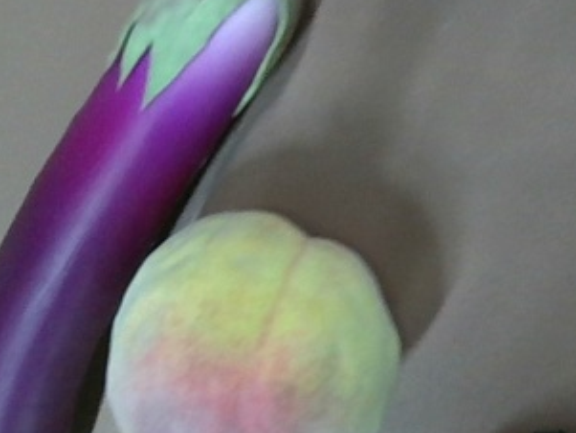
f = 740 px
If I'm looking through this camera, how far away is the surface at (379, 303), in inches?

About 8.1 in

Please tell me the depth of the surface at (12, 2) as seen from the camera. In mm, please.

About 237 mm

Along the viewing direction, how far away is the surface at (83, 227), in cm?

About 20.5 cm

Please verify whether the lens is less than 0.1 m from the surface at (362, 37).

No

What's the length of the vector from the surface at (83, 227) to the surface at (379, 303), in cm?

About 8.3 cm

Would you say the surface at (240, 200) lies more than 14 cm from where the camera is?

Yes

